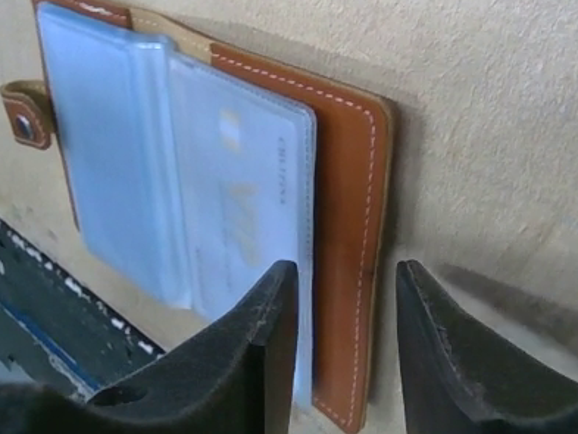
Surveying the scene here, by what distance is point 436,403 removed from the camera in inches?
3.11

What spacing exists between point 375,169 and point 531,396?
0.266 ft

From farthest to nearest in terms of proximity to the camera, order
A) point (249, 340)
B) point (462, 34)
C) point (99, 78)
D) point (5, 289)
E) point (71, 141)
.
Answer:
1. point (5, 289)
2. point (71, 141)
3. point (99, 78)
4. point (462, 34)
5. point (249, 340)

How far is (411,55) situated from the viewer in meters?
0.134

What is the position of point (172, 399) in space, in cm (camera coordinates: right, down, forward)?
(-1.2, 2.0, 7.2)

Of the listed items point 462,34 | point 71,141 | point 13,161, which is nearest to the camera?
point 462,34

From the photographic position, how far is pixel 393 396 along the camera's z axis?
18.5 cm

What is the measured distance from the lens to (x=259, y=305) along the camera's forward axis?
0.370 feet

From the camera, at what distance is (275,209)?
0.166 m

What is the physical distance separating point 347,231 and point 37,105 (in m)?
0.139

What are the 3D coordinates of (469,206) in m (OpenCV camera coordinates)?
(0.040, -0.002, 0.139)

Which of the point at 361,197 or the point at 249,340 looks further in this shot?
the point at 361,197

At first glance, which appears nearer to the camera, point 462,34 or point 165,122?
point 462,34

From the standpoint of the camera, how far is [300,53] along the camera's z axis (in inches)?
6.17

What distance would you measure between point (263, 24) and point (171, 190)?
6.6 cm

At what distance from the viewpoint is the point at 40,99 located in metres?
0.242

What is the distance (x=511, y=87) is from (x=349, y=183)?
4.5 cm

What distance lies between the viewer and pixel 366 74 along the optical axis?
0.145m

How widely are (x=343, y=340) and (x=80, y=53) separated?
0.122 m

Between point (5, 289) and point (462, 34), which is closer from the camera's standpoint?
point (462, 34)

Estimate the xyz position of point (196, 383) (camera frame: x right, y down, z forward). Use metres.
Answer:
(-0.011, 0.020, 0.079)

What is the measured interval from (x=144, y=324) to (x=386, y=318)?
145mm

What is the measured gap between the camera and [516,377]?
7.7 centimetres
